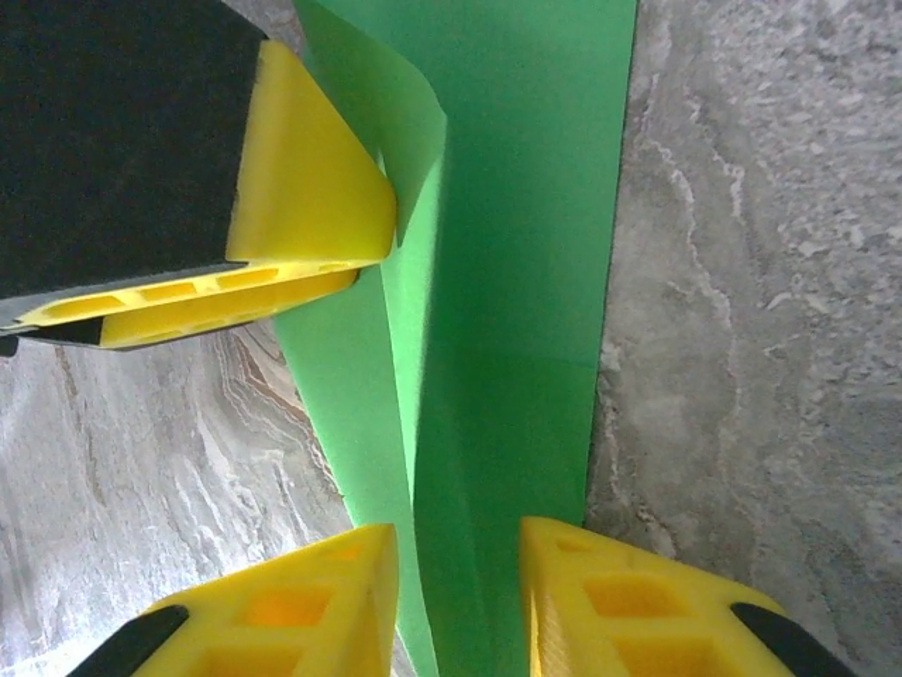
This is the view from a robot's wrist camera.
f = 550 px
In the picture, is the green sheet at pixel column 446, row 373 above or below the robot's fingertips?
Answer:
above
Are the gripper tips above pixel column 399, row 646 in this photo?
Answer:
yes
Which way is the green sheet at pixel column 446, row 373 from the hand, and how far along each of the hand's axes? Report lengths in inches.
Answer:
left by 0.1, up by 0.6, forward by 1.3
